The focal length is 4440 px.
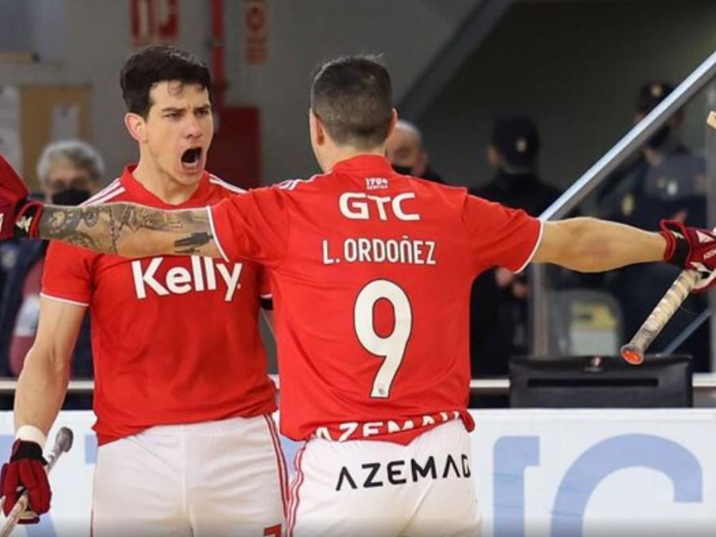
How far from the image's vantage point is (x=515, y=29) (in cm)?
3067

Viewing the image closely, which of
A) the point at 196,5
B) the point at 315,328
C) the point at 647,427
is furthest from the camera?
the point at 196,5

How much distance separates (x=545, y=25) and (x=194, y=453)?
19295mm

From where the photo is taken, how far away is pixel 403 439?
10469mm

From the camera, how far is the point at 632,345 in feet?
36.6

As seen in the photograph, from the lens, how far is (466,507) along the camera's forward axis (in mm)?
10633

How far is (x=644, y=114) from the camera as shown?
71.5 feet

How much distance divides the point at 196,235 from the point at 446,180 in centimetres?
1851

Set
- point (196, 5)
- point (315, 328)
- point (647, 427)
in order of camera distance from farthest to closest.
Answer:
point (196, 5), point (647, 427), point (315, 328)

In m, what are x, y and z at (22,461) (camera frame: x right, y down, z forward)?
(-0.87, 0.50, 11.52)

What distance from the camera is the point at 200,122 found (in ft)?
39.0

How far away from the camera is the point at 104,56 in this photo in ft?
90.5

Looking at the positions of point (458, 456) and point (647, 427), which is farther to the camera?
point (647, 427)

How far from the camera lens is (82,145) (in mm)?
20078

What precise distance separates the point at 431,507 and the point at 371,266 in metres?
0.59

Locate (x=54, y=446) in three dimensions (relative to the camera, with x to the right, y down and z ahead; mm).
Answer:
(-853, 501, 12476)

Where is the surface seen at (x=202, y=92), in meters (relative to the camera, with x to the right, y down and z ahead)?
(-0.42, -0.47, 11.98)

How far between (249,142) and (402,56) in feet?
3.75

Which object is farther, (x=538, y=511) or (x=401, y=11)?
(x=401, y=11)

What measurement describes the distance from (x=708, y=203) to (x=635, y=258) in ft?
29.6

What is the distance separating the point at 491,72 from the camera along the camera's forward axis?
101 feet

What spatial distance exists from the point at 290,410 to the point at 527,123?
36.2ft

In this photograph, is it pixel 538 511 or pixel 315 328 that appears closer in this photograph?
pixel 315 328
